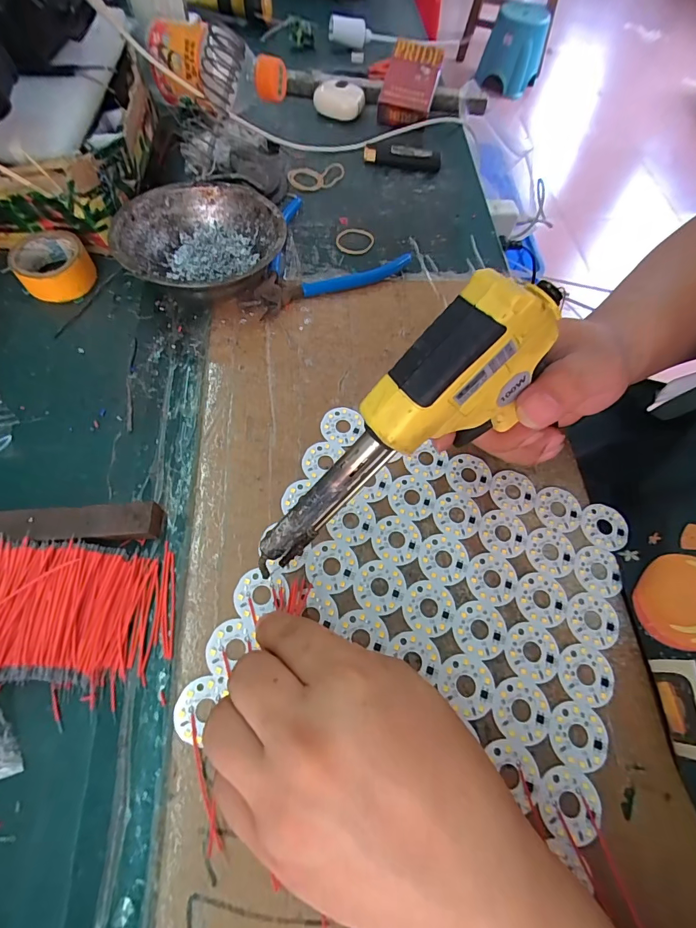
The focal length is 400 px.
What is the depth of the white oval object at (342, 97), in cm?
45.6
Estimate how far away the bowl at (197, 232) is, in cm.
32.4
